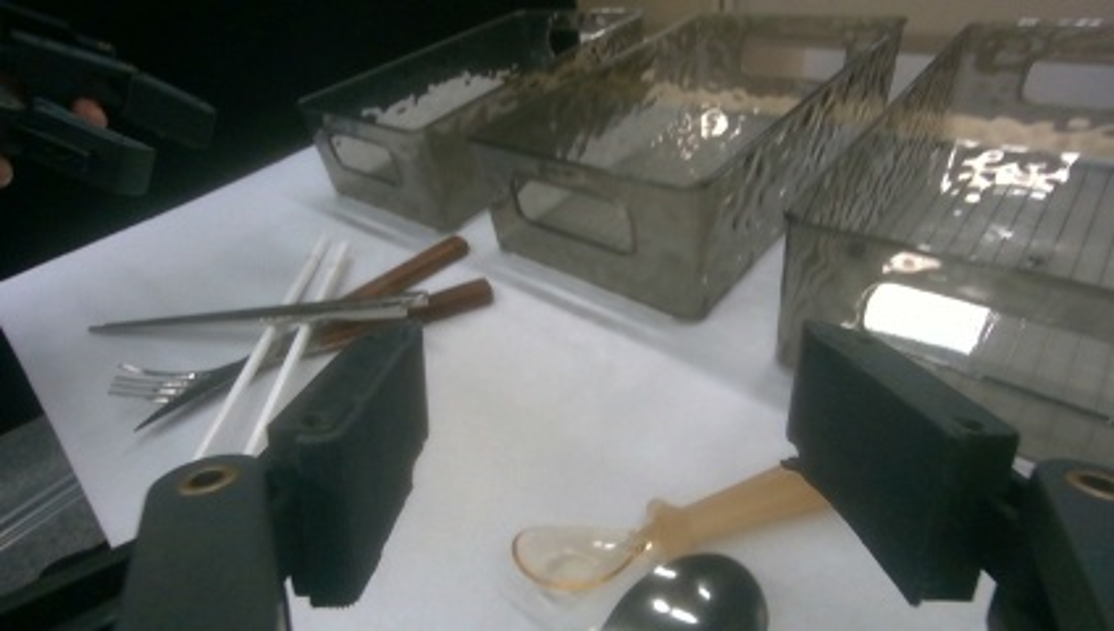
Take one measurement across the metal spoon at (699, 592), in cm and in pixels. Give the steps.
Actual span ≈ 3.9 cm
Edges: (626, 592), (760, 592)
Span in the image = 760 - 626 = 134 px
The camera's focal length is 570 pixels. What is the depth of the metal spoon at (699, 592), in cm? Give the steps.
Depth = focal length · actual span / span in the image = 570 · 3.9 / 134 = 16.6 cm
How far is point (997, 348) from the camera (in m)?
0.194
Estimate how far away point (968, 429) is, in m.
0.064
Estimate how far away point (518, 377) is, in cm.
27.9
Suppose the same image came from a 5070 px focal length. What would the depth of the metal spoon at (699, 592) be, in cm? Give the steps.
Depth = focal length · actual span / span in the image = 5070 · 3.9 / 134 = 147.6 cm
